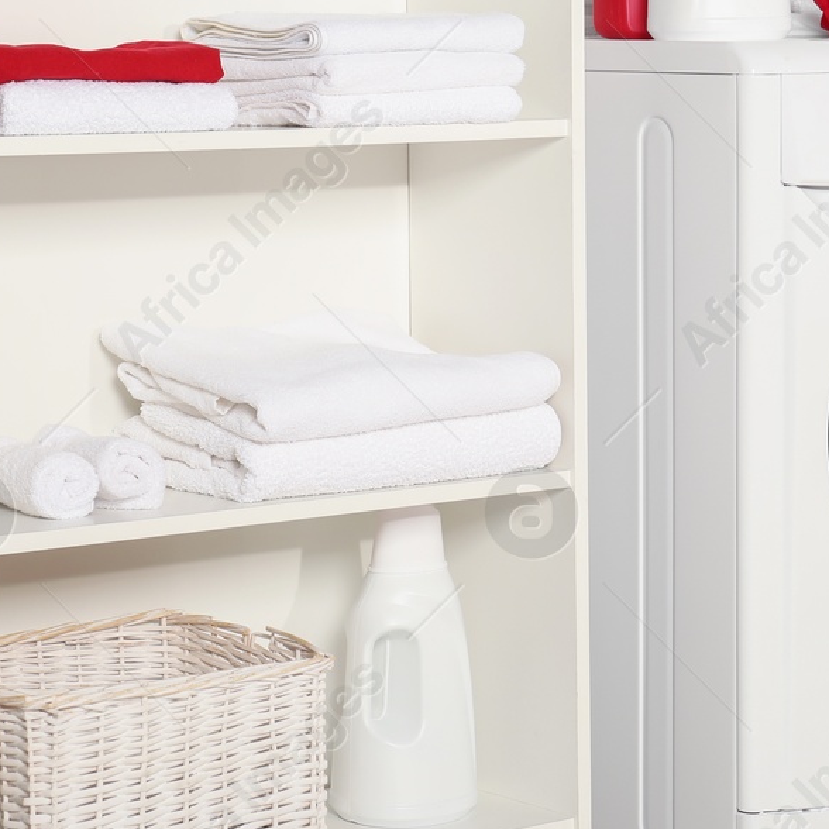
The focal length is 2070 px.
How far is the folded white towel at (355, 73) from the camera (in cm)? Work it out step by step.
Opposite edges: (224, 77), (525, 67)
Actual span: about 28.3 cm
Span in pixels = sqrt((525 - 224)^2 + (77 - 67)^2) = 301 px
Distance from the camera = focal length * actual span / span in pixels = 2070 * 28.3 / 301 = 194.6 cm
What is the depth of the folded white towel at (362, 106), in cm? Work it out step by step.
Opposite edges: (238, 113), (521, 102)
Actual span: about 26.7 cm
Span in pixels = sqrt((521 - 238)^2 + (113 - 102)^2) = 283 px
Distance from the camera = focal length * actual span / span in pixels = 2070 * 26.7 / 283 = 195.3 cm
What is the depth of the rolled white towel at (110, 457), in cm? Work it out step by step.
Opposite edges: (37, 440), (163, 465)
Actual span: about 11.6 cm
Span in pixels = sqrt((163 - 37)^2 + (465 - 440)^2) = 128 px
Distance from the camera = focal length * actual span / span in pixels = 2070 * 11.6 / 128 = 187.6 cm
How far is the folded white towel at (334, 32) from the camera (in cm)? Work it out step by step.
Opposite edges: (186, 34), (523, 34)
Actual span: about 31.8 cm
Span in pixels = 523 - 186 = 337 px
Distance from the camera = focal length * actual span / span in pixels = 2070 * 31.8 / 337 = 195.3 cm
